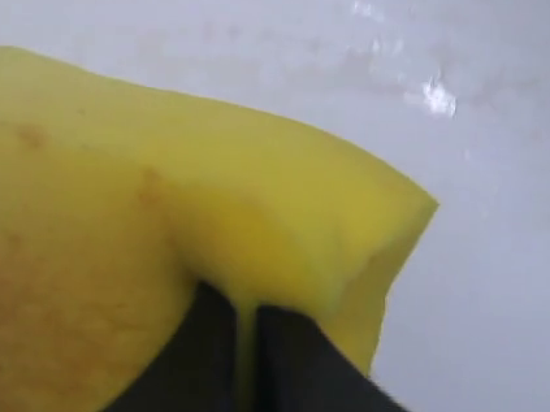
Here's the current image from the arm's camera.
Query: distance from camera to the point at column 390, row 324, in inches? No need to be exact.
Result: That's 12 in.
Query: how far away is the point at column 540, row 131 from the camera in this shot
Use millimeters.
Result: 301 mm, roughly.
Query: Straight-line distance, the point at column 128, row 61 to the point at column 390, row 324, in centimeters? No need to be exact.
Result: Around 17 cm.
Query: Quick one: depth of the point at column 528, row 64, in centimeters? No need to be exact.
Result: 30 cm from the camera.
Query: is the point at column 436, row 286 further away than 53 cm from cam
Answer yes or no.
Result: No
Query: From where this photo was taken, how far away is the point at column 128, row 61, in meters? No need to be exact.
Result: The depth is 0.27 m.
